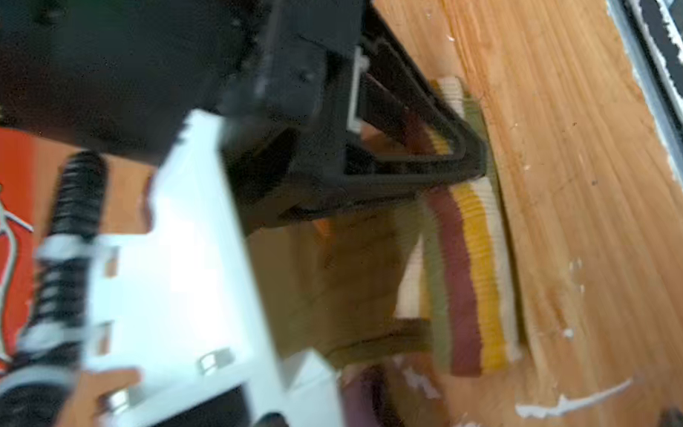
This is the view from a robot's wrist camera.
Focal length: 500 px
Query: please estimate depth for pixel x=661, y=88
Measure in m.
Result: 0.150 m
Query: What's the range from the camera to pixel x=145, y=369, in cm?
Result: 12.7 cm
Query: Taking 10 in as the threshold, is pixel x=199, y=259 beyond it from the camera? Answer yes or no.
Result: No
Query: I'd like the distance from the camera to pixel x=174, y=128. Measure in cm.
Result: 13.9 cm
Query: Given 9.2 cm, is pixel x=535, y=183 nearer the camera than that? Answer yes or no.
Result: No
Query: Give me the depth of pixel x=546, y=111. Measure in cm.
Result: 18.0 cm
